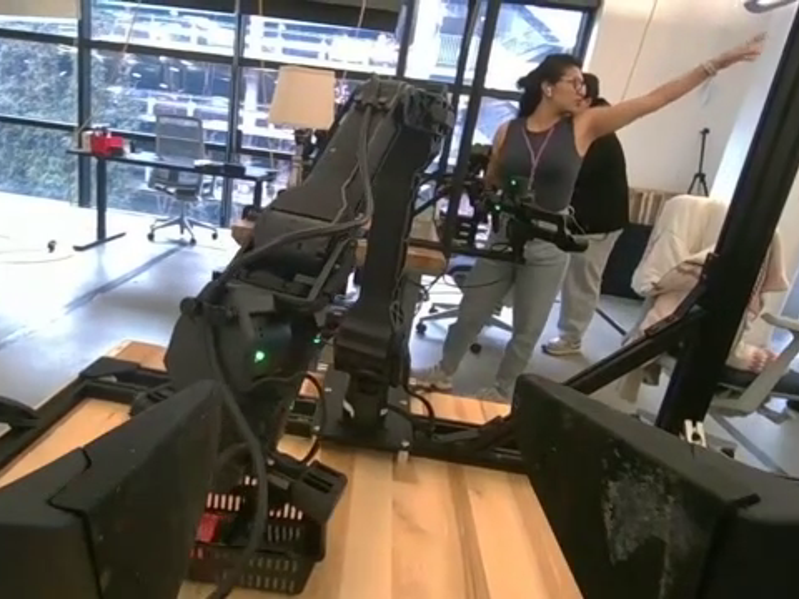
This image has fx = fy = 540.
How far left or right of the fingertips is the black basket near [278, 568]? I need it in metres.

left: 0.048 m

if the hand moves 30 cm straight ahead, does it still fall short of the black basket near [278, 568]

nope

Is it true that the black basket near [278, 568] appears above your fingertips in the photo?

nope

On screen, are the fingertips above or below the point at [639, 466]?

above

